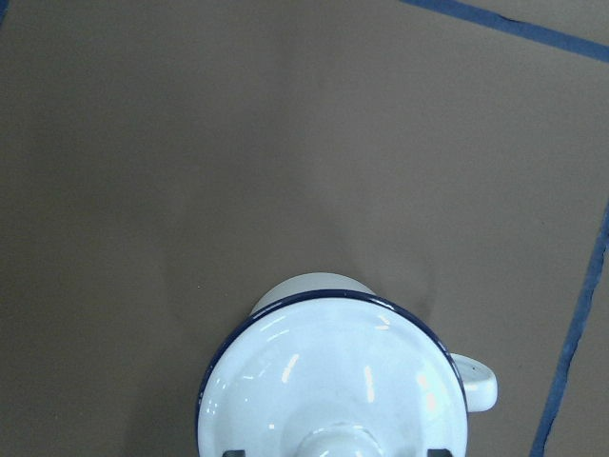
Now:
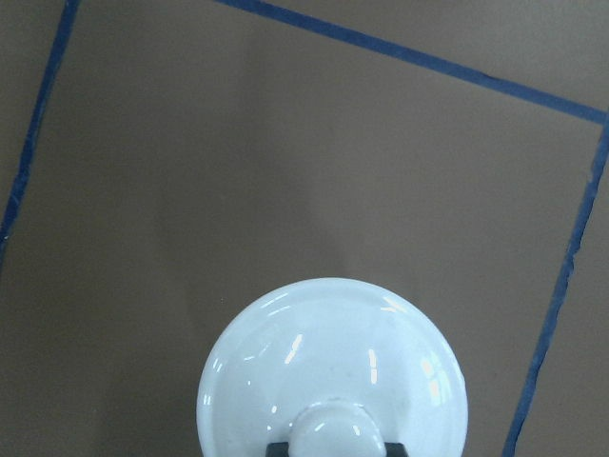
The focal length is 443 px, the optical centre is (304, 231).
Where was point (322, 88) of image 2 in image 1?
[310, 38]
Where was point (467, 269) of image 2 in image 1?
[486, 247]
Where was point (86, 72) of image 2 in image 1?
[32, 30]
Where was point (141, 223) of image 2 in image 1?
[104, 205]
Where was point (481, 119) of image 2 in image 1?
[500, 70]
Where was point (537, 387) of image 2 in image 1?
[569, 380]
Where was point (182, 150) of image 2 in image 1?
[148, 118]
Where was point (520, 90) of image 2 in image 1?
[545, 34]
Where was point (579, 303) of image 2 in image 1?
out of view
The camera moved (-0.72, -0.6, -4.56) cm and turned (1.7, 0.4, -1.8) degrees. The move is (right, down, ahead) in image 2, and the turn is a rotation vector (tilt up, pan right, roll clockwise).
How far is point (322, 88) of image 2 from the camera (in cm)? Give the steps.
Same point in image 1: (310, 38)
Lens distortion: small
With the camera's turn undone = (310, 38) rotated by (-1.7, -0.4, 1.8) degrees = (313, 54)
Disparity in y = 54 - 88 = -34 px
Pixels from centre = 54 - 231 = -177 px
Depth = (focal length · move down - pixels from centre · move ahead) / disparity = (443 · (-0.6) - (-177) · (-4.56)) / (-34) = (-265.8 - 807.12) / (-34) = -1072.92 / (-34) = 31.6 cm
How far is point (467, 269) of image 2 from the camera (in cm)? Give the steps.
Same point in image 1: (486, 247)
Lens distortion: small
With the camera's turn undone = (486, 247) rotated by (-1.7, -0.4, 1.8) degrees = (482, 266)
Disparity in x = 482 - 467 = 15 px
Pixels from centre = 482 - 304 = 178 px
Depth = (focal length · move right - pixels from centre · move ahead) / disparity = (443 · (-0.72) - 178 · (-4.56)) / 15 = (-318.96 - (-811.68)) / 15 = 492.72 / 15 = 32.8 cm
